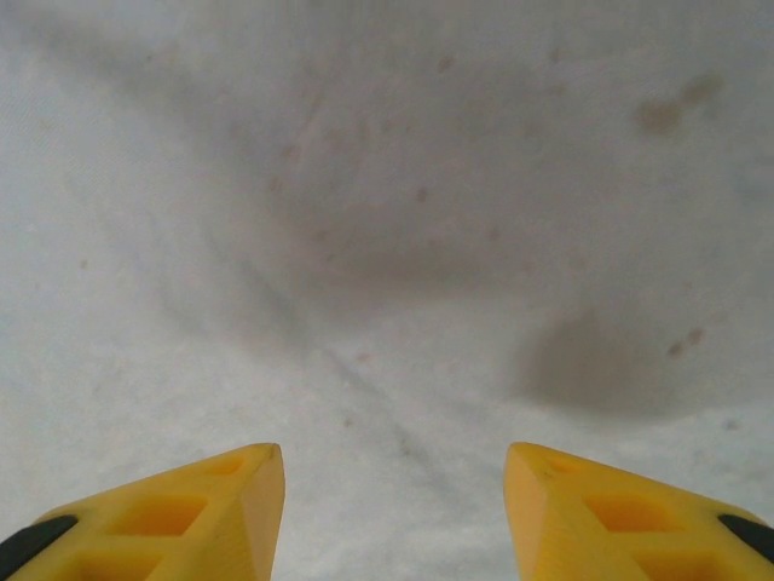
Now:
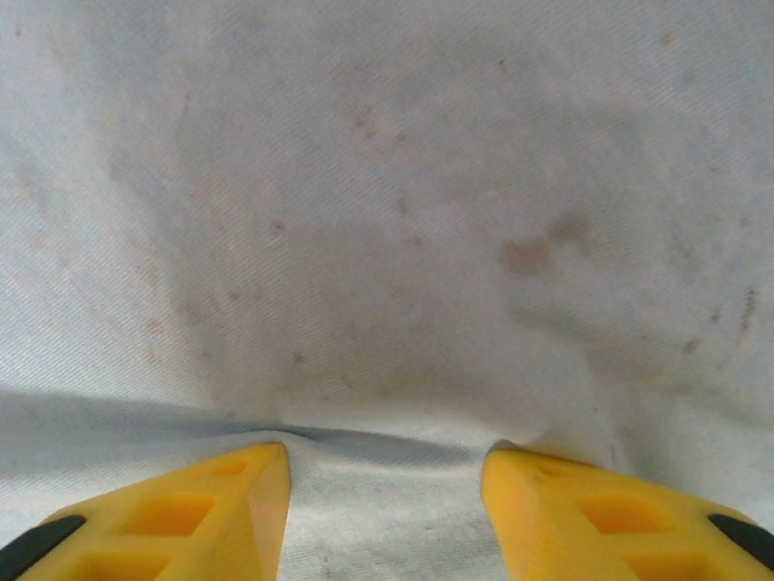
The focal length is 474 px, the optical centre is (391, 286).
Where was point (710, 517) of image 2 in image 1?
on the gripper
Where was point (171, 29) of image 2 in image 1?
out of view
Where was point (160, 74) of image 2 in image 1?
out of view
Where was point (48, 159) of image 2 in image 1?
[187, 56]
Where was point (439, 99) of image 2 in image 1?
out of view
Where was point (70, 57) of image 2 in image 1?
out of view
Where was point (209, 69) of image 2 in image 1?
out of view
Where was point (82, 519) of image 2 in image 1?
on the gripper
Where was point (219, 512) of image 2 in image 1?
on the gripper
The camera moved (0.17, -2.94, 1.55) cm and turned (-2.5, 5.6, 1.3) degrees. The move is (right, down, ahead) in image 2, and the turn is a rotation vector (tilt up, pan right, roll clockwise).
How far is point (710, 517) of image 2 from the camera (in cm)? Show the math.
Match in image 1: it moves with the camera, so can't triangulate
Depth ≈ 6.3 cm
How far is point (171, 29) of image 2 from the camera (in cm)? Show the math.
Match in image 1: out of view, so can't triangulate
Depth ≈ 6.1 cm
